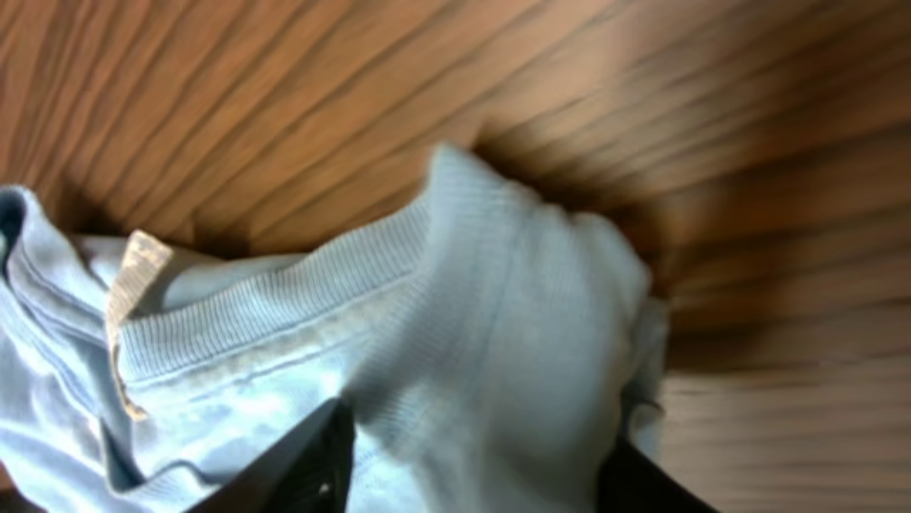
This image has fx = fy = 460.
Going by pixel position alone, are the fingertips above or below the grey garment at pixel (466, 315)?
below
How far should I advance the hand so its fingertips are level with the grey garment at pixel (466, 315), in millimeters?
7
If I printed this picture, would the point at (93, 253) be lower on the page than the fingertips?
no
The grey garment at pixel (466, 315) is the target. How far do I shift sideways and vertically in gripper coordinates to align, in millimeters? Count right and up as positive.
(3, 21)
